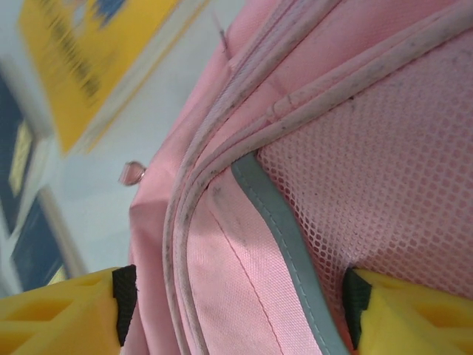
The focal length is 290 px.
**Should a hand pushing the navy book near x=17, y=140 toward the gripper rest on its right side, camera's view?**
no

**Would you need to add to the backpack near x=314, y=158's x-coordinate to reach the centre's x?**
no

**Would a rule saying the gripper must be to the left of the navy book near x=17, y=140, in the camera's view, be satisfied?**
no

